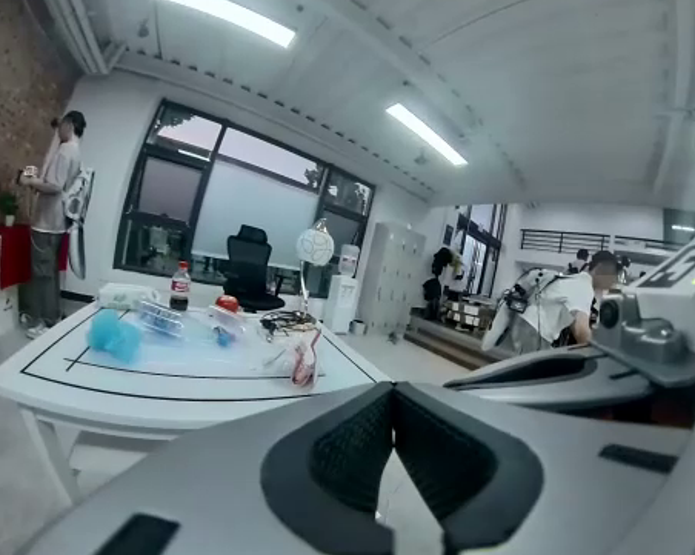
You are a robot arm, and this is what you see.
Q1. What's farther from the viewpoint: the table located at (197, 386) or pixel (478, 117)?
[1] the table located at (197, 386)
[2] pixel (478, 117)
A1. [2]

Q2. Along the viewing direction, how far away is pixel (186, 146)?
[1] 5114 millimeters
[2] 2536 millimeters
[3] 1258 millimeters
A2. [2]

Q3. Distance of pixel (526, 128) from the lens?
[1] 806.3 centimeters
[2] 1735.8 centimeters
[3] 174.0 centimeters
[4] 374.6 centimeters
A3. [3]

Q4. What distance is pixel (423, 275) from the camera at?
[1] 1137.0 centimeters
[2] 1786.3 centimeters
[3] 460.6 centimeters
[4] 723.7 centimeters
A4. [3]

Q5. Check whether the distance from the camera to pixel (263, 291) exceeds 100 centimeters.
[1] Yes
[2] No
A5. [1]

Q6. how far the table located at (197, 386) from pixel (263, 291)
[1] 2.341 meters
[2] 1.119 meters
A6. [1]

